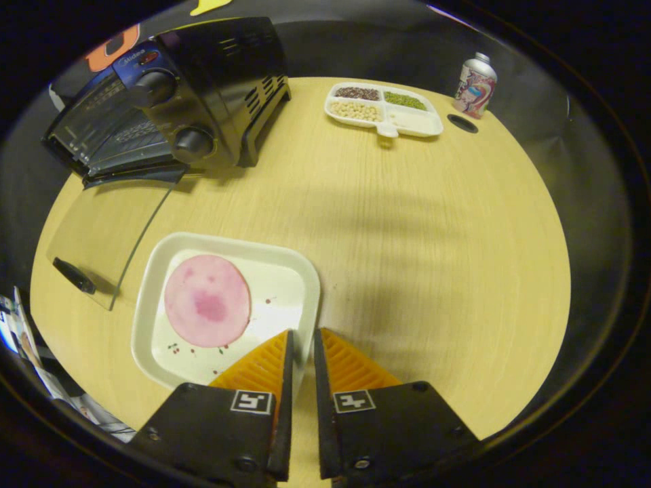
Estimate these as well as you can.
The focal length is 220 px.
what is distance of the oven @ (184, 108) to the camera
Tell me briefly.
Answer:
Looking through the camera, the oven @ (184, 108) is about 10.5 centimeters away.
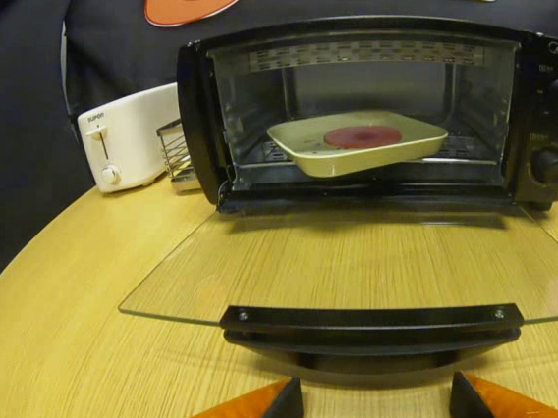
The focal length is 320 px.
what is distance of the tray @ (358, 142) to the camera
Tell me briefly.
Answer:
Looking through the camera, the tray @ (358, 142) is about 27.1 centimeters away.
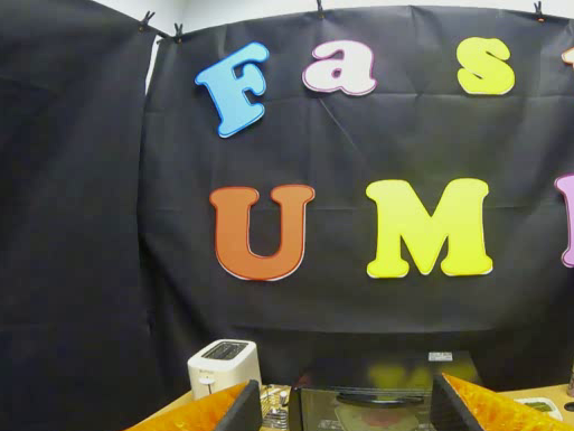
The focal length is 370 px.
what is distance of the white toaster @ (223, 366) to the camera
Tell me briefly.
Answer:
Looking through the camera, the white toaster @ (223, 366) is about 67.2 centimeters away.
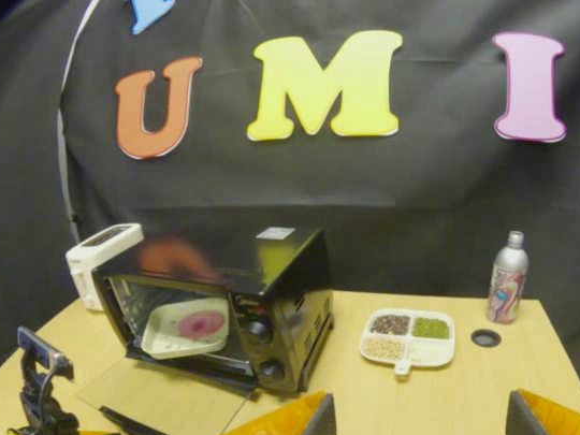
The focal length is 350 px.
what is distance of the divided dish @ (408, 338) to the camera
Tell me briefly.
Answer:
Looking through the camera, the divided dish @ (408, 338) is about 50.5 centimeters away.
